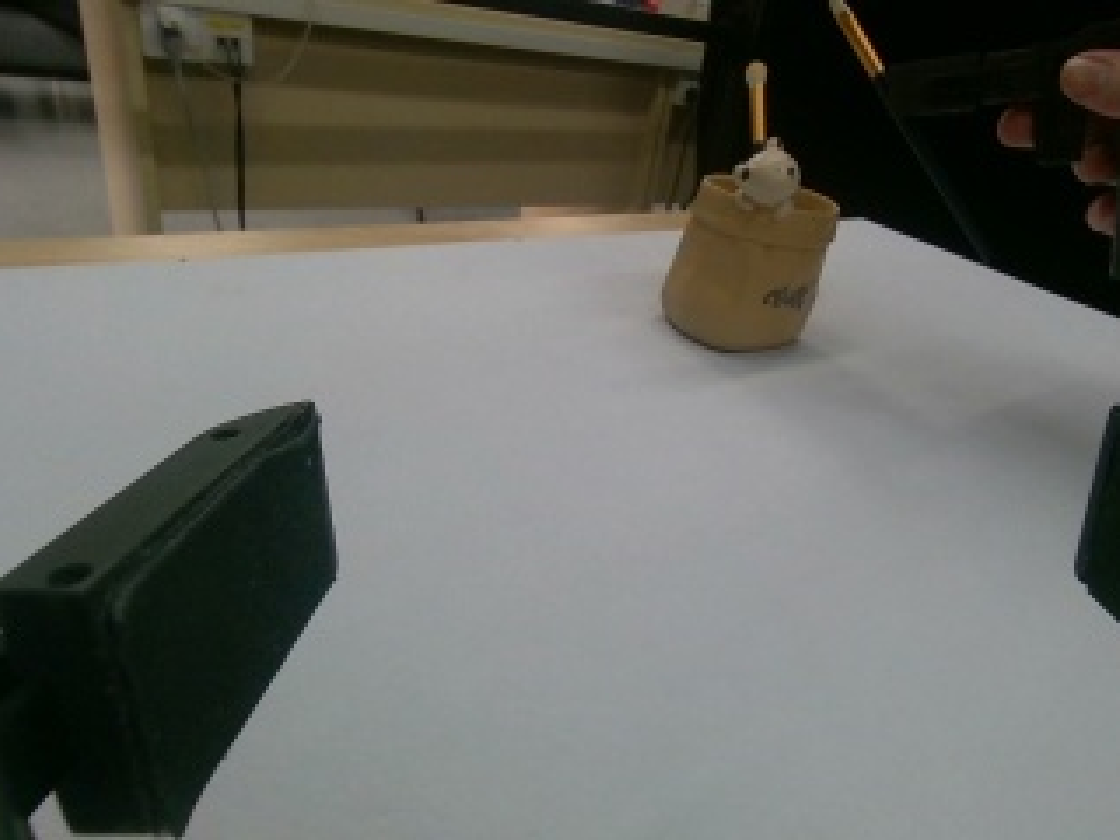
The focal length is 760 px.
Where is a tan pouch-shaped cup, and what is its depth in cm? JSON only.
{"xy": [754, 253], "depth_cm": 37.6}
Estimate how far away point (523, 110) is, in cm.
171.8
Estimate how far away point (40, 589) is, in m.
0.06
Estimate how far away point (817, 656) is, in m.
0.22
